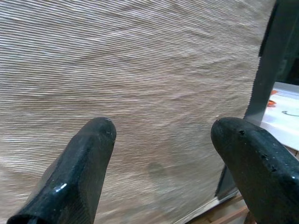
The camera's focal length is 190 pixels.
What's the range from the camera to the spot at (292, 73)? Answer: ~86.1 cm
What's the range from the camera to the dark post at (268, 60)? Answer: ~28.5 cm
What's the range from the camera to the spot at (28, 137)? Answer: ~14.0 cm
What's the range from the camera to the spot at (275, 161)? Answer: ~6.0 cm
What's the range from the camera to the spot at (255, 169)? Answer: ~6.7 cm
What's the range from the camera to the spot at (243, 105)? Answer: ~27.1 cm
